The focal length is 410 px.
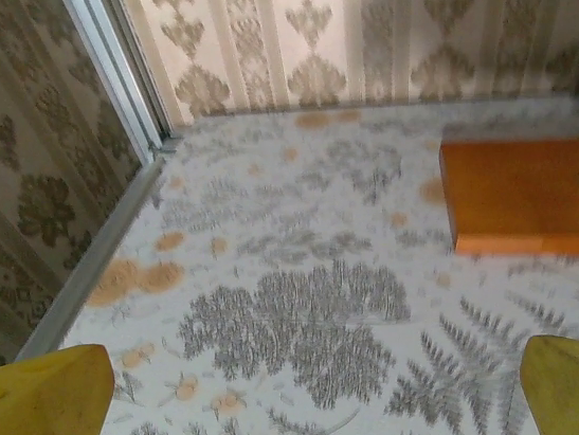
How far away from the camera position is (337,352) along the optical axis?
0.840 feet

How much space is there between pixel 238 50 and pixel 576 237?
38.1 cm

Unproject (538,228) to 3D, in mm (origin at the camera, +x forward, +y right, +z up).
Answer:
(279, 174, -7)

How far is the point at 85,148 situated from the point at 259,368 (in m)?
0.318

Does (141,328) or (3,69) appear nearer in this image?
(141,328)

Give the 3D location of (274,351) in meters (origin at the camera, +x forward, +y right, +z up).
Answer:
(0.264, -0.009, -0.085)

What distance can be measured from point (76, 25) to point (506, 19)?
1.447 feet

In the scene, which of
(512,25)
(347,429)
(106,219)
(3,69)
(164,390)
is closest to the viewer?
(347,429)

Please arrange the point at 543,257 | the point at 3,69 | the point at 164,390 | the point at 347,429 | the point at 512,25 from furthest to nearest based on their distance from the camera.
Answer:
the point at 512,25 > the point at 3,69 > the point at 543,257 > the point at 164,390 > the point at 347,429

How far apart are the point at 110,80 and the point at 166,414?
1.231 feet

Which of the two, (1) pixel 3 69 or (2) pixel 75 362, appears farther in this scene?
(1) pixel 3 69

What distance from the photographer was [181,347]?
27.7 centimetres

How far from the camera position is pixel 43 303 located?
384 mm

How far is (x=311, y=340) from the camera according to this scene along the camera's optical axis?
0.870 feet

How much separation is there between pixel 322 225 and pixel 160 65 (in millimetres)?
303

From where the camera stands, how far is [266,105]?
1.671 ft

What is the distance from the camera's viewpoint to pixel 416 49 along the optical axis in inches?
17.17

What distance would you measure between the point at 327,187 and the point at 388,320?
14.7 cm

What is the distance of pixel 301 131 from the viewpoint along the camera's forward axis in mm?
452

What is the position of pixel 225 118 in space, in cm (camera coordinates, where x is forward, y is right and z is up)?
(50.1, -7.7, 12.1)

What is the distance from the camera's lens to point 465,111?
0.432 meters

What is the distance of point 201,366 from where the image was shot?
0.264 meters

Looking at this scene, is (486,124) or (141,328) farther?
(486,124)
